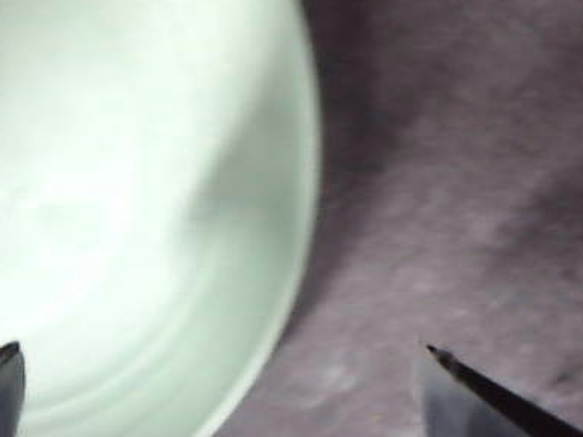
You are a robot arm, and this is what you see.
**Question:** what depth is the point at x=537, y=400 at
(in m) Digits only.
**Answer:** 0.174

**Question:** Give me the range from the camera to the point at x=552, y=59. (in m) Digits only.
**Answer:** 0.152

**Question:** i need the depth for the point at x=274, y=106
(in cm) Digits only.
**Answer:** 14.0

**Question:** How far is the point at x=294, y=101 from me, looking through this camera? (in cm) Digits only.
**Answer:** 13.5

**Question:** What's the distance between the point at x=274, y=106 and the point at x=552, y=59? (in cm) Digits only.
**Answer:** 6.1

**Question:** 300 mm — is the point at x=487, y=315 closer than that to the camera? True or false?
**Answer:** True.

